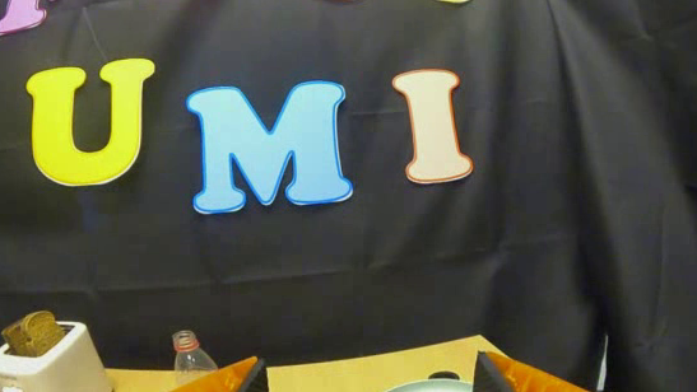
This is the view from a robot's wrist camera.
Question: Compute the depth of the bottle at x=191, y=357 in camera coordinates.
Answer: around 43.2 cm

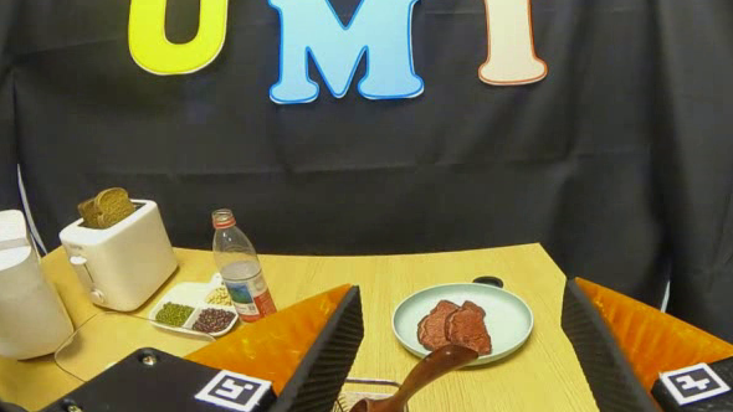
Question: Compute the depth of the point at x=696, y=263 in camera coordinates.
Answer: around 65.2 cm

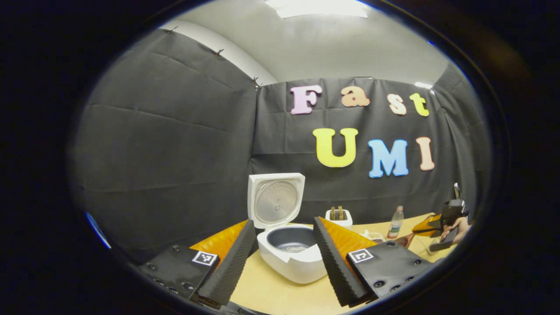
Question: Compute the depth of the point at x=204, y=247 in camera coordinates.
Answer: around 7.8 cm

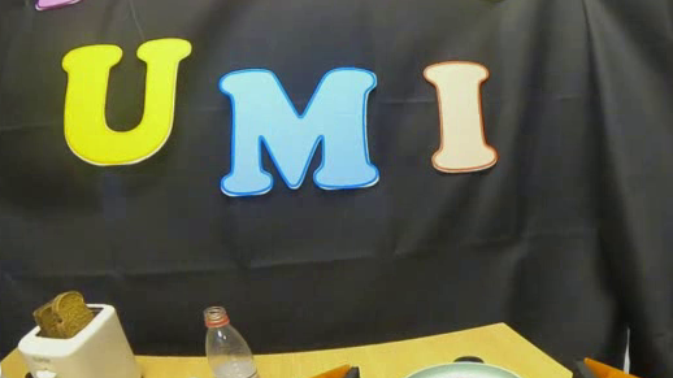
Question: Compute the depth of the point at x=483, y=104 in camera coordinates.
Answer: around 94.6 cm

